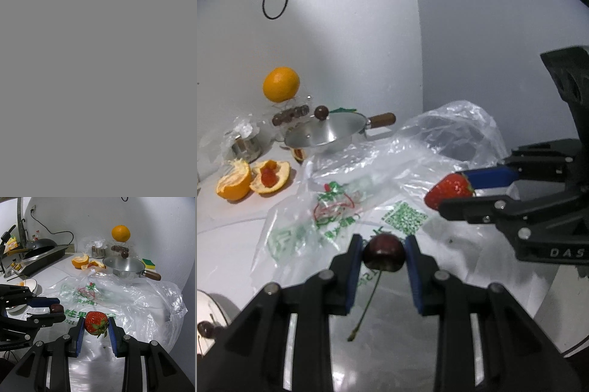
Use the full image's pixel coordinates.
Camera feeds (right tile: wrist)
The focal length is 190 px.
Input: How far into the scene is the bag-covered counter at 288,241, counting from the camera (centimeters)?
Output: 16.3 cm
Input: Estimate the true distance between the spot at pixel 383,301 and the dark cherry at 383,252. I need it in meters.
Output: 0.089 m
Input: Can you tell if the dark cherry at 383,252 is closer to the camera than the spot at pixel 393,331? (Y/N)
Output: Y
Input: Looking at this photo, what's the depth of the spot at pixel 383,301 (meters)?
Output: 0.162 m
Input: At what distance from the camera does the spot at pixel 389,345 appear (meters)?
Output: 0.127 m
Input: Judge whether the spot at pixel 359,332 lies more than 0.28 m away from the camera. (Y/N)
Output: N
